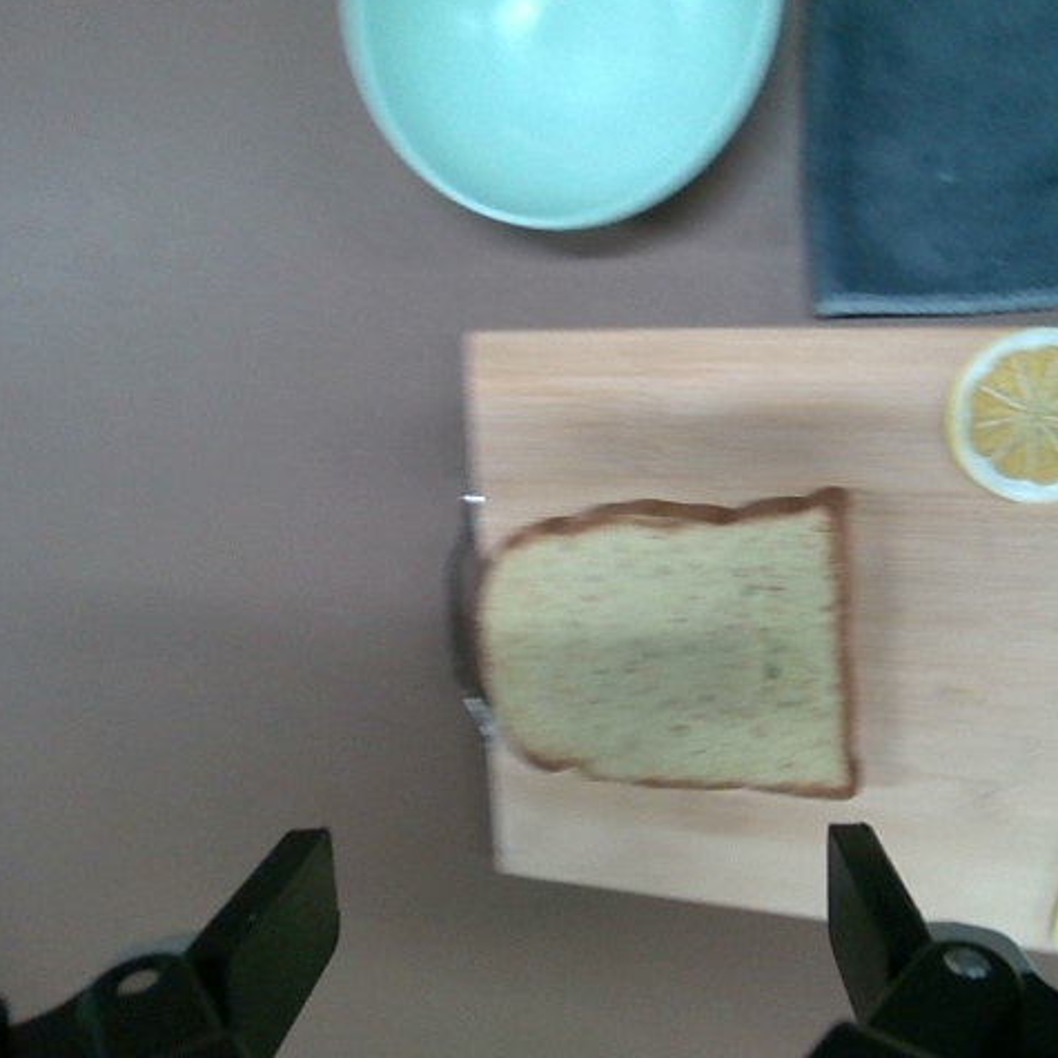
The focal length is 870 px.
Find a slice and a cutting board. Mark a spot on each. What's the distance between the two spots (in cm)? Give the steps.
Slice: at (662, 640), depth ≈ 32.5 cm
Cutting board: at (994, 606), depth ≈ 30.8 cm
Offset in the image plane ≈ 11.9 cm
Depth offset = 32.5 − 30.8 = 1.7 cm
Straight-line distance = √(offset in the image plane² + depth offset²) = √(11.9² + 1.7²) = 12.0 cm
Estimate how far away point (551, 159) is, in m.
0.296
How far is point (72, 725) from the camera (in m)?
0.441
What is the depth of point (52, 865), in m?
0.470
